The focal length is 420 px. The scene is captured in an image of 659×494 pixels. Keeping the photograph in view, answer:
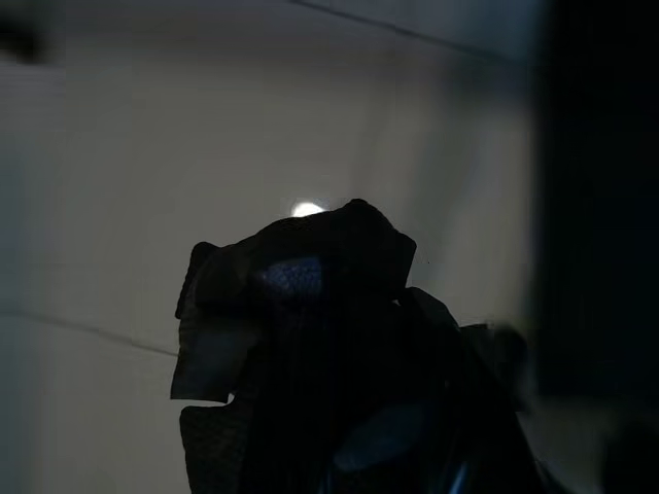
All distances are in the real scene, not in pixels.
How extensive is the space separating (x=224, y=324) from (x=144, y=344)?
654 mm

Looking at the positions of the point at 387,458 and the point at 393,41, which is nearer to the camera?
the point at 387,458

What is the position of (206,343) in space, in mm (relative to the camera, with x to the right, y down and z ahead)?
(-25, 19, 84)

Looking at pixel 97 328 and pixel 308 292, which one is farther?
pixel 97 328

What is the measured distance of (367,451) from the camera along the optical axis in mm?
66

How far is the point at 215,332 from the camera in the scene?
0.083 meters

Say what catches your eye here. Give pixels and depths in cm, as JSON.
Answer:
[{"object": "dark crumpled wad", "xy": [300, 310], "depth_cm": 7.7}]

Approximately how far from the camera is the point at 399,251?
99 millimetres

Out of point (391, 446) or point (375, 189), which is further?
point (375, 189)

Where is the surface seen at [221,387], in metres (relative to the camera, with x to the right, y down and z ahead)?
(-0.023, 0.029, 0.086)

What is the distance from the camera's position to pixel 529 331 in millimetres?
639

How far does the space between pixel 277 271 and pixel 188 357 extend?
0.026 metres

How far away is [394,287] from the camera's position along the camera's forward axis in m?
0.089

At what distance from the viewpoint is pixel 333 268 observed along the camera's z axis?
0.083 m

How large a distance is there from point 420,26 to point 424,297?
66.6 centimetres

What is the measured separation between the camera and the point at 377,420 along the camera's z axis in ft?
0.219

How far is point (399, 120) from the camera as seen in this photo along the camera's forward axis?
64.2 cm
